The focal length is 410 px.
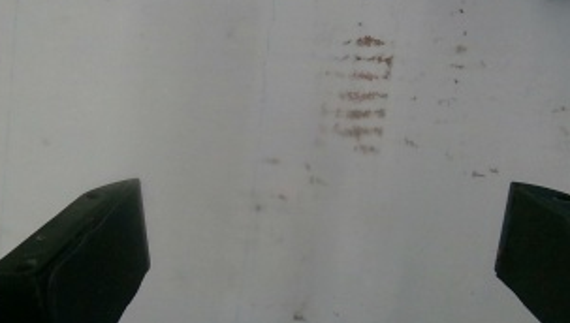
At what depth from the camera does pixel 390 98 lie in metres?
0.253

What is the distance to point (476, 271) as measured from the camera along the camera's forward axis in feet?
0.819

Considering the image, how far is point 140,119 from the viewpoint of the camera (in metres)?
0.272

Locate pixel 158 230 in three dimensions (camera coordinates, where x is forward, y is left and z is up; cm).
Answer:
(27.3, 8.5, -4.6)

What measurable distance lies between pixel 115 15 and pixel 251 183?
5.66 inches

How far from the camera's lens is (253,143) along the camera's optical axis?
0.263 m

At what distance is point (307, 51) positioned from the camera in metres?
0.258

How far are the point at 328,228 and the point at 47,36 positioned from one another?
0.230 meters

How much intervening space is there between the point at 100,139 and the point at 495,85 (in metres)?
0.255

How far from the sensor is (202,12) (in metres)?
0.265

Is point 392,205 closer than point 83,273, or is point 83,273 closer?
point 83,273

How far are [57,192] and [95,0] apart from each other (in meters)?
0.133

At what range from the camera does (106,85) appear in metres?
0.274

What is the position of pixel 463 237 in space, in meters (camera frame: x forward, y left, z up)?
(0.250, -0.109, -0.047)

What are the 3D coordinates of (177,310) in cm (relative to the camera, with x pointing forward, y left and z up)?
(27.3, 7.3, -10.1)

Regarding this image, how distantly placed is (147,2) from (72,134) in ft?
0.337

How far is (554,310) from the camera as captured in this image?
0.073m

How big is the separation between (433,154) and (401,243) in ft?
0.191

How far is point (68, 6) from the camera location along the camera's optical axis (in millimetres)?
276

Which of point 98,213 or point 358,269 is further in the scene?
point 358,269
